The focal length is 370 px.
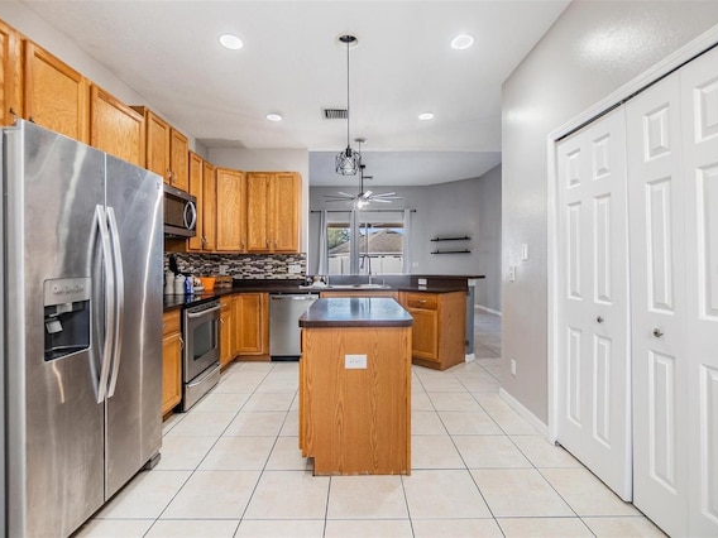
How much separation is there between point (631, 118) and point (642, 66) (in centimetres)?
22

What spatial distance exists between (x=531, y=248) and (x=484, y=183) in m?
5.87

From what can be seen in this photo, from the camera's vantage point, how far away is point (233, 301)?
428 centimetres

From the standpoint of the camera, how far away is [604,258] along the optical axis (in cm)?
198

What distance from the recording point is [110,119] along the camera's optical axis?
8.42 feet

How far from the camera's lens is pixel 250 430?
2.62m

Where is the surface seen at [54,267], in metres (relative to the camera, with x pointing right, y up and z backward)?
(-1.21, 0.01, -1.45)

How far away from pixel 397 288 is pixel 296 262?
152cm

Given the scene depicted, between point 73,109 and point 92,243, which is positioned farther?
point 73,109

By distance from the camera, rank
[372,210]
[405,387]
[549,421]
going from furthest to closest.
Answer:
1. [372,210]
2. [549,421]
3. [405,387]

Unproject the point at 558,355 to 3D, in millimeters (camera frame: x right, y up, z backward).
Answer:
(1296, -566, -2394)

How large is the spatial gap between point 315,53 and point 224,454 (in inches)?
113

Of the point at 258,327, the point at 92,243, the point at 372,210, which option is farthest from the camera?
the point at 372,210

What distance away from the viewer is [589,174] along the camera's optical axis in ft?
6.88

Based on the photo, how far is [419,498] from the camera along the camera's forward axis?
185cm

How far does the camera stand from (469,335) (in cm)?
456

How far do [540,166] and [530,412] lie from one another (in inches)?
70.3

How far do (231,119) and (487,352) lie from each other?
4.24 m

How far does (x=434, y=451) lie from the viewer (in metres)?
2.31

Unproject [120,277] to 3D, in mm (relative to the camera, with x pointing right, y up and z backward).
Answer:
(-1174, -41, -1799)

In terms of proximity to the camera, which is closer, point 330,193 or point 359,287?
point 359,287

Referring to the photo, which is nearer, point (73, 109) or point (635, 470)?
point (635, 470)

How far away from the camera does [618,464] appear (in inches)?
72.9
